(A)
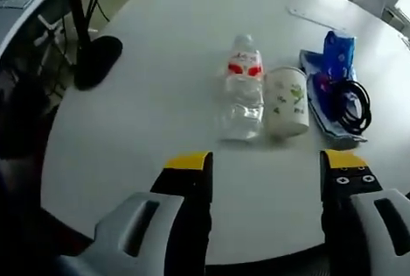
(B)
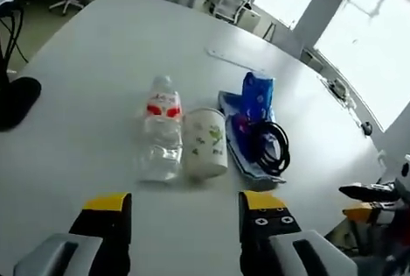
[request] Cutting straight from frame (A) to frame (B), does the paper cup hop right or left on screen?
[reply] left
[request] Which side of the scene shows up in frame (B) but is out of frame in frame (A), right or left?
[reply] right
